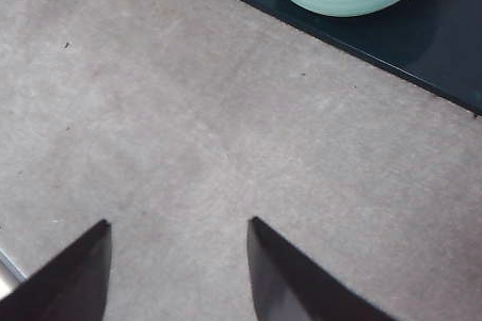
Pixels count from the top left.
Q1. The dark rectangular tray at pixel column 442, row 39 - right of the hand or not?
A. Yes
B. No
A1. A

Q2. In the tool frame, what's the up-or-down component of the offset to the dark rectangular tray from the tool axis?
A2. up by 0.009m

